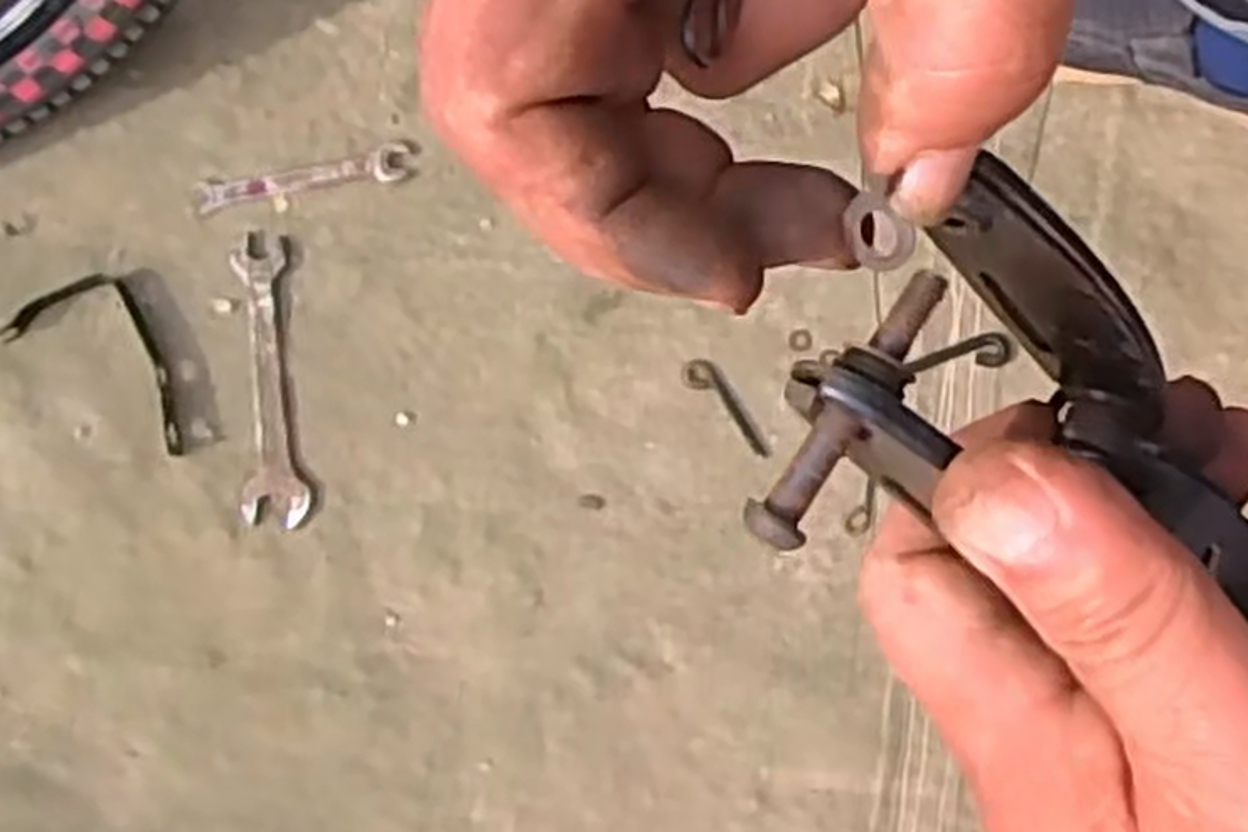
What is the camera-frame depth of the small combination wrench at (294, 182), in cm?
67.9
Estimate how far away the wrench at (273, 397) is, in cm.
65.4
